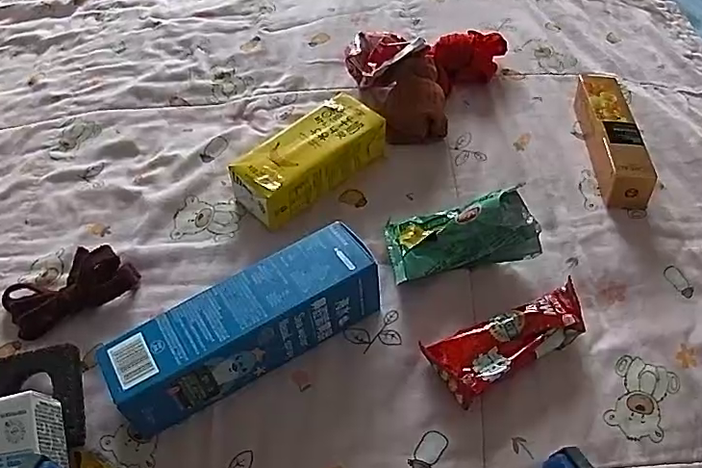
<question>If a marble started at the blue box at pixel (209, 346) and rolled straight toward the left edge of the photo, would it cross the photo's centre line?</question>
<answer>no</answer>
<question>Turning the image 90 degrees counterclockwise, in which half would the blue box at pixel (209, 346) land, bottom or top?</question>
<answer>bottom</answer>
